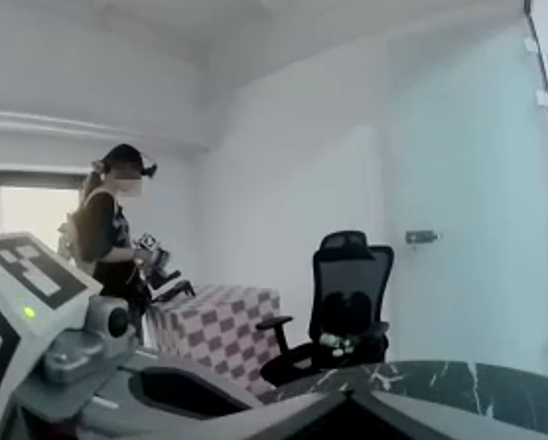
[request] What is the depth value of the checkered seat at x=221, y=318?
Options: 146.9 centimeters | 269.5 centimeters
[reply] 146.9 centimeters
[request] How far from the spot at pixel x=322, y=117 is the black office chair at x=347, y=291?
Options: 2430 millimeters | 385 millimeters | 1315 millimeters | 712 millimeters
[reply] 1315 millimeters
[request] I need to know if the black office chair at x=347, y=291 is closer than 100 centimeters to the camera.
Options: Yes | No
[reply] No
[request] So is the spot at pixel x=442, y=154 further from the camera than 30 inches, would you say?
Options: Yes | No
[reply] Yes
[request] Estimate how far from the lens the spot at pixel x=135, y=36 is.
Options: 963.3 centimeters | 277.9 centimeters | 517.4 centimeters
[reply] 277.9 centimeters
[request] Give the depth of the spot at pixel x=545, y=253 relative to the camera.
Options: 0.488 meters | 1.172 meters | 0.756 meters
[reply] 1.172 meters
